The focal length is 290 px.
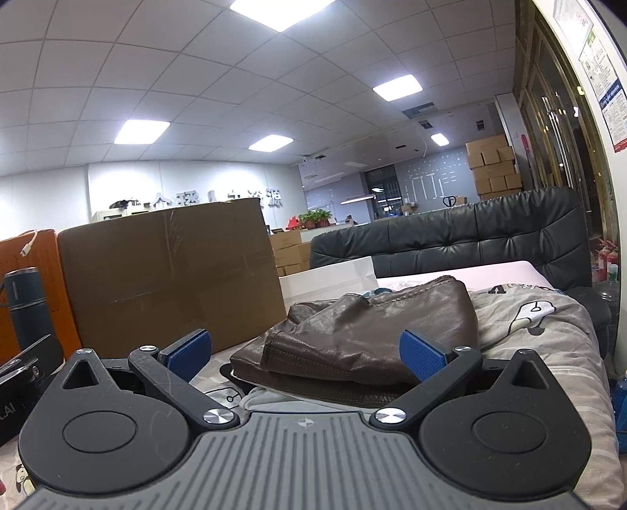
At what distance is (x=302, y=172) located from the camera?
18.266 feet

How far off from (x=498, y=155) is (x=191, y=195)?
4315 mm

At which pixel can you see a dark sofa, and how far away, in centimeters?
(462, 235), 148.4 centimeters

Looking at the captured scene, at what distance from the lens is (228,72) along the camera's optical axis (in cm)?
226.9

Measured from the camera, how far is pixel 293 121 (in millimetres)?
3720

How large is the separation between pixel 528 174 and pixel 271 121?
376.2 cm

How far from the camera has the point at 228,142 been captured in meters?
3.937

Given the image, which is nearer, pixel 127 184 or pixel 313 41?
pixel 313 41

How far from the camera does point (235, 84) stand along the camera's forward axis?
2525mm

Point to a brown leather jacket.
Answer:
[365,334]

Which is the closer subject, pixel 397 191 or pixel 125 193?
pixel 125 193

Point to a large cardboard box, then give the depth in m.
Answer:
(168, 274), 0.429 m

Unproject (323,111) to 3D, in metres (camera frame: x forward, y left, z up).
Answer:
(3.590, -0.280, 1.990)

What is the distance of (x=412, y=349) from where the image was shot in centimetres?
11.5

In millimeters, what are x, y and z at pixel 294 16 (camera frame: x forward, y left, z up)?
(1599, 60, 1783)

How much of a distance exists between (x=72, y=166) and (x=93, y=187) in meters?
0.452

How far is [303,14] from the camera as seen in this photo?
62.65 inches

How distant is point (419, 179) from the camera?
5.439m

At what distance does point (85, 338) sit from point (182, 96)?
9.459 ft

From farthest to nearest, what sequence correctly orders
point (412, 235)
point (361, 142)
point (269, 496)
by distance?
1. point (361, 142)
2. point (412, 235)
3. point (269, 496)
